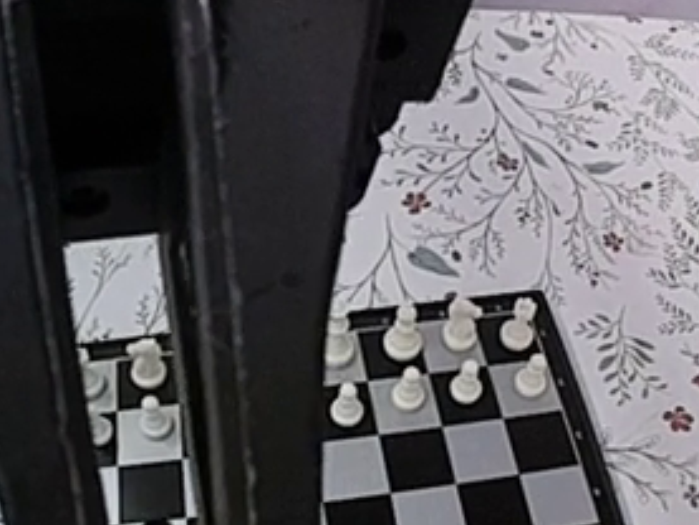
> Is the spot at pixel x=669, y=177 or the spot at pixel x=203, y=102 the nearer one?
the spot at pixel x=203, y=102
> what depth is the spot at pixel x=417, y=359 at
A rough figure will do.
approx. 44 centimeters
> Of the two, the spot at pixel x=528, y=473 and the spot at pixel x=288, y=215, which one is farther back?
the spot at pixel x=528, y=473
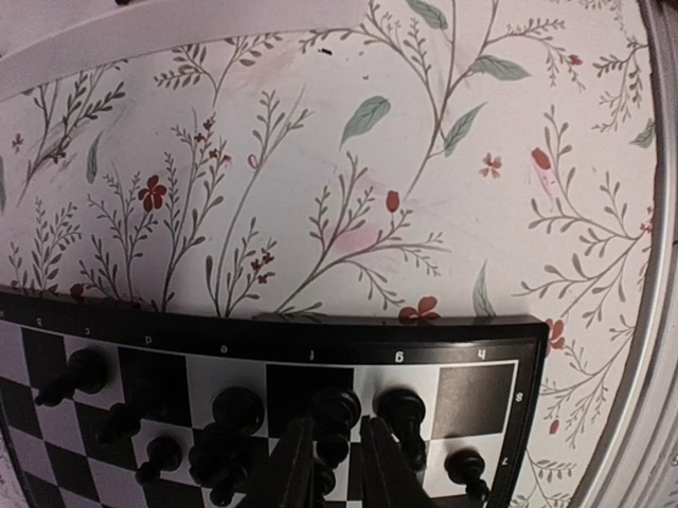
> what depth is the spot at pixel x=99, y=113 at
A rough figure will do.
approx. 14 centimeters
